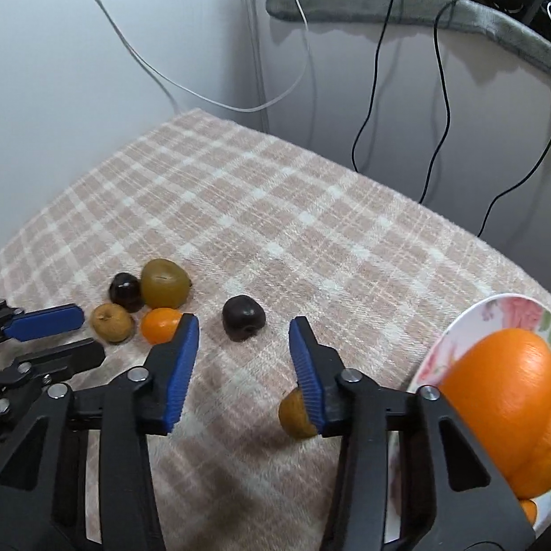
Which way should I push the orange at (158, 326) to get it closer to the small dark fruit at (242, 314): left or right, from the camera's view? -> right
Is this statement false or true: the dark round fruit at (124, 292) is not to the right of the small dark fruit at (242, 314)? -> true
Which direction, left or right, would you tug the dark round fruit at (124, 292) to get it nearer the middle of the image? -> right
